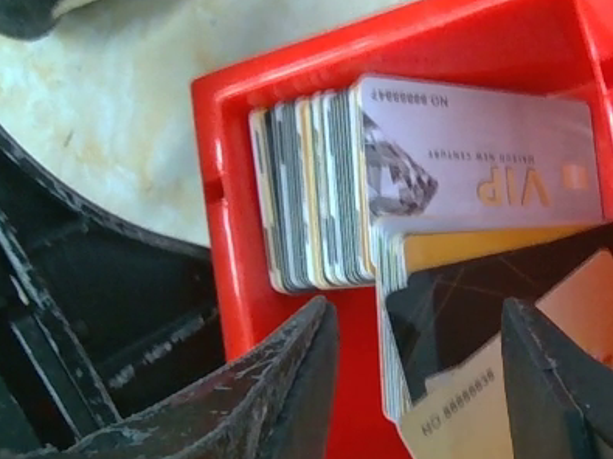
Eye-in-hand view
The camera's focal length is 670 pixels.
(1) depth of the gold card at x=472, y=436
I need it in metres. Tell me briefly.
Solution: The gold card at x=472, y=436 is at a depth of 0.159 metres.
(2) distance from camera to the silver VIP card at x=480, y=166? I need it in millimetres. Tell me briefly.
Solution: The camera is separated from the silver VIP card at x=480, y=166 by 185 millimetres.
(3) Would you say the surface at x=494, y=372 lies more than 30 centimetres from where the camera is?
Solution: No
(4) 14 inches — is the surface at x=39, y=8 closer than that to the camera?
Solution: Yes
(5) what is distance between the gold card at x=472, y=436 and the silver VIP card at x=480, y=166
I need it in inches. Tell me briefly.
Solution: From the gold card at x=472, y=436 to the silver VIP card at x=480, y=166 it is 2.9 inches.
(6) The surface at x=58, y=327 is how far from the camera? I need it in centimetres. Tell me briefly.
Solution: The camera sees the surface at x=58, y=327 at a depth of 17.2 centimetres.
